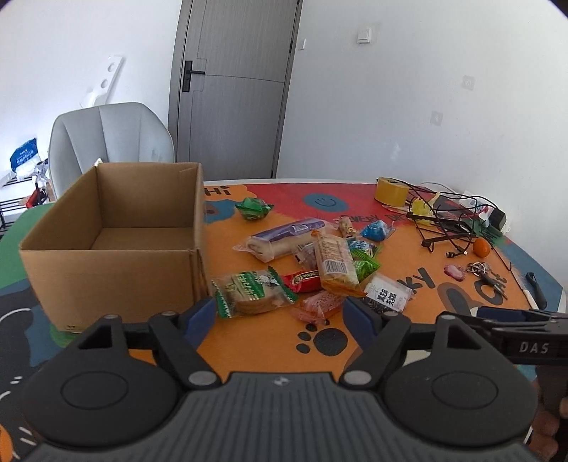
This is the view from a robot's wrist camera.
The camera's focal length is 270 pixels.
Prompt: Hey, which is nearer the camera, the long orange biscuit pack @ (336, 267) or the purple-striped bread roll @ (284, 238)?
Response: the long orange biscuit pack

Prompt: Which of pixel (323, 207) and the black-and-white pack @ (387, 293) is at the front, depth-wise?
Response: the black-and-white pack @ (387, 293)

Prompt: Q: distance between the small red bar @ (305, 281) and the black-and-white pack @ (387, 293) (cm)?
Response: around 8.9 cm

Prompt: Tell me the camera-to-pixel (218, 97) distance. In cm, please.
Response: around 161.8 cm

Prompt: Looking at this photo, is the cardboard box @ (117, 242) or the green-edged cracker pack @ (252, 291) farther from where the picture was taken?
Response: the cardboard box

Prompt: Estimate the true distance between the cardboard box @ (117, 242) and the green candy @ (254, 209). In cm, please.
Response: around 20.1 cm

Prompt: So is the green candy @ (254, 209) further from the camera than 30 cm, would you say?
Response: yep

